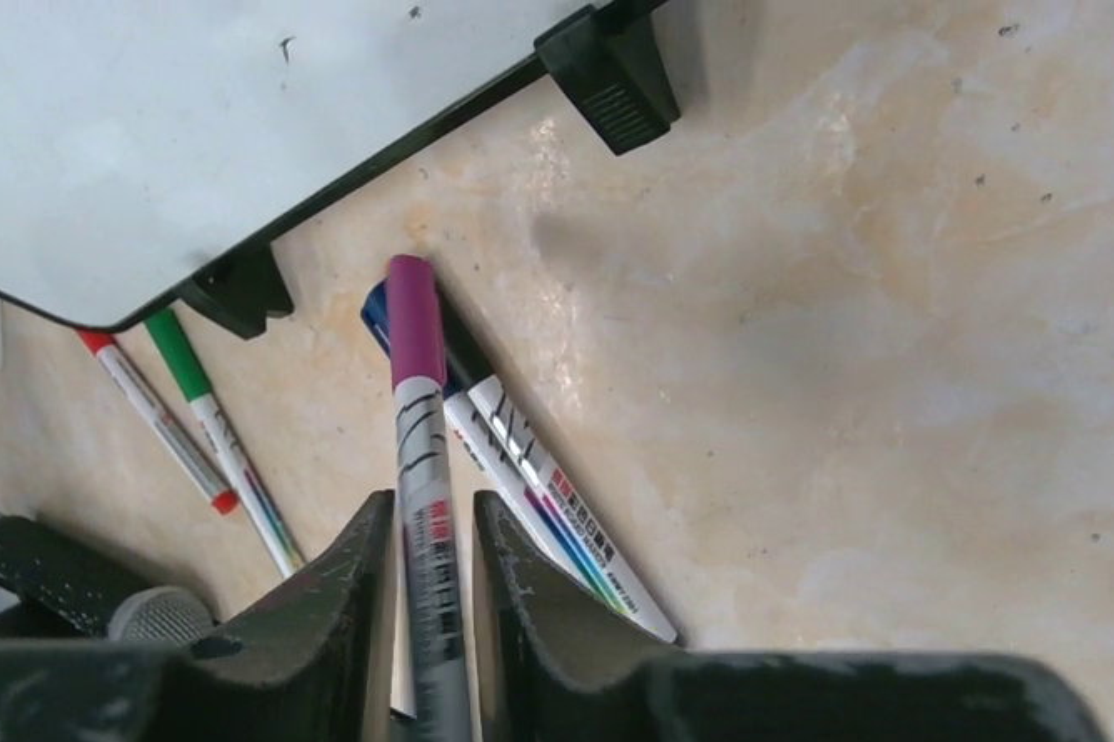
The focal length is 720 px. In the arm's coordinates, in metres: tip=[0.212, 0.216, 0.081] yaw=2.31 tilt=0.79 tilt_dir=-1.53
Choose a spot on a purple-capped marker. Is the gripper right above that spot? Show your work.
Purple-capped marker: pixel (417, 384)
Going straight down, the gripper lands at: (592, 404)
Gap right in the picture ≈ -0.009 m
Gap up in the picture ≈ 0.023 m
Picture right, in the arm's axes = (cos(yaw), sin(yaw)) = (cos(2.31), sin(2.31)) = (-0.674, 0.739)
Picture up, in the arm's axes = (-sin(yaw), cos(yaw)) = (-0.739, -0.674)
Move = gap right * picture right + gap up * picture up = -0.009 * (-0.674, 0.739) + 0.023 * (-0.739, -0.674) = (-0.011, -0.022) m
Goal = tip + move = (0.212, 0.216) + (-0.011, -0.022) = (0.201, 0.194) m
Length of the move = sqrt((-0.011)^2 + (-0.022)^2) = 0.025 m
Lined up (within 0.02 m)? 0.025 >= 0.02, so no
